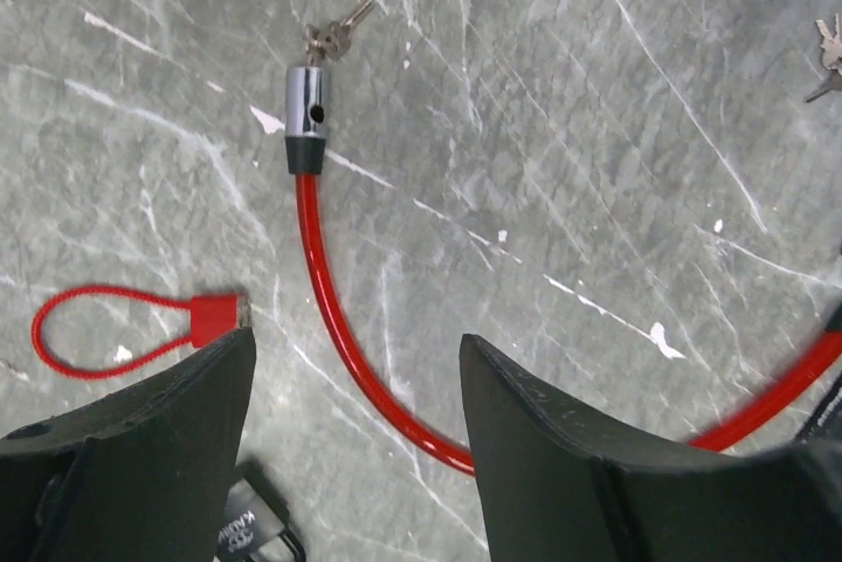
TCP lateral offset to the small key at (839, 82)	right: 0.292 m
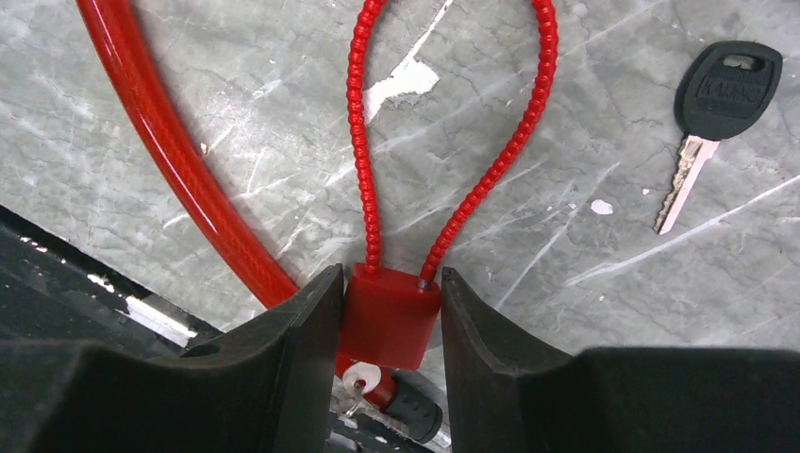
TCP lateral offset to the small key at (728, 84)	right: 0.104 m
